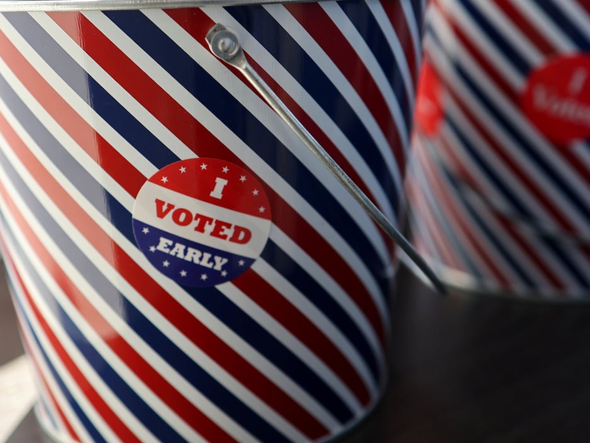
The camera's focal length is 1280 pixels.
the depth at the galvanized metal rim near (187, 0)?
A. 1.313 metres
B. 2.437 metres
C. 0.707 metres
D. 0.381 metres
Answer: D. 0.381 metres
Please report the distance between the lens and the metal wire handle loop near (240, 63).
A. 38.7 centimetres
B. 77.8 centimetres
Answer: A. 38.7 centimetres
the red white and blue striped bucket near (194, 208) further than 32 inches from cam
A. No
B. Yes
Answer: A. No
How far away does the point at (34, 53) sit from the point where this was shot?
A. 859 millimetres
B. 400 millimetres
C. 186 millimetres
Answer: B. 400 millimetres
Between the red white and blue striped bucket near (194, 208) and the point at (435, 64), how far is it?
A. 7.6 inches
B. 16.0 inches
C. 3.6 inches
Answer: A. 7.6 inches
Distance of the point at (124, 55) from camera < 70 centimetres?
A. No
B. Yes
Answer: B. Yes
